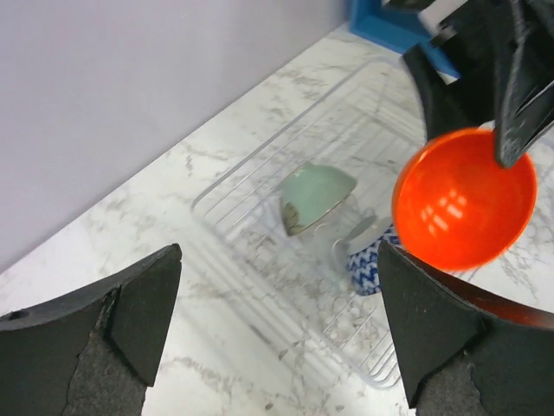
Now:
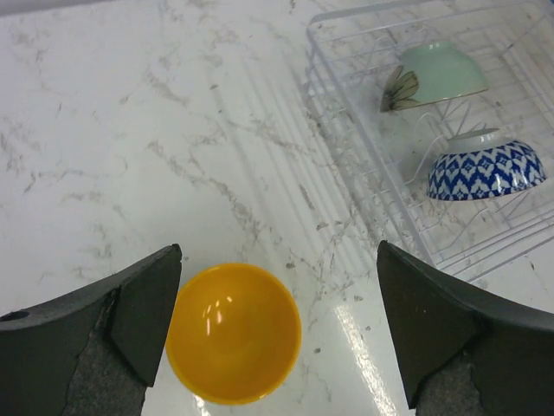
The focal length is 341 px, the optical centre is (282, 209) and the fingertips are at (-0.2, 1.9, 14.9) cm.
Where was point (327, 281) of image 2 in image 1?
[306, 404]
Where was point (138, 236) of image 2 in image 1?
out of view
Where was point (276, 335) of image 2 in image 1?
out of view
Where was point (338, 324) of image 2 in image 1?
out of view
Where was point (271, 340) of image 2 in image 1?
out of view
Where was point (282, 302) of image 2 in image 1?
out of view
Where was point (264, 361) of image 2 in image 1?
out of view
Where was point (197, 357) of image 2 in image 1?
out of view
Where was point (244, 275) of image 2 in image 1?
out of view
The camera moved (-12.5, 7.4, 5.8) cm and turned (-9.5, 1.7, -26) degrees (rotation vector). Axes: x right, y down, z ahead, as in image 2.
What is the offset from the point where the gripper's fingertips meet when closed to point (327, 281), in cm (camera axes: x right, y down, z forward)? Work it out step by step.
Match in image 1: (306, 404)
Lens distortion: small
Without the rotation = (306, 404) rotated by (9.5, -1.7, 26) degrees = (225, 326)
Disparity in x = 225 - 327 = -102 px
Pixels from centre = 225 - 282 = -57 px
Depth = (focal length * move right - pixels from centre * move ahead) / disparity = (341 * (-12.5) - (-57) * 5.8) / (-102) = (-4262.5 - (-330.6)) / (-102) = -3931.9 / (-102) = 38.5 cm
Right of the camera = (x - centre x) * depth / focal length = (327 - 282) * 38.5 / 341 = 5.1 cm
Down from the camera = (y - centre y) * depth / focal length = (281 - 209) * 38.5 / 341 = 8.1 cm
Offset = (right, down, depth) - fingertips = (5.1, 8.1, 38.5) - (-0.2, 1.9, 14.9) = (5.3, 6.2, 23.6) cm
Between the fingers? no
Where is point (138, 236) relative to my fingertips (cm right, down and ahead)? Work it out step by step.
Match in image 1: out of view, so can't triangulate
Estimated depth ~ 36.4 cm
Right of the camera = (x - centre x) * depth / focal length = (138 - 282) * 36.4 / 341 = -15.4 cm
Down from the camera = (y - centre y) * depth / focal length = (236 - 209) * 36.4 / 341 = 2.9 cm
Offset = (right, down, depth) - fingertips = (-15.4, 2.9, 36.4) - (-0.2, 1.9, 14.9) = (-15.2, 1.0, 21.5) cm
Between the fingers? no
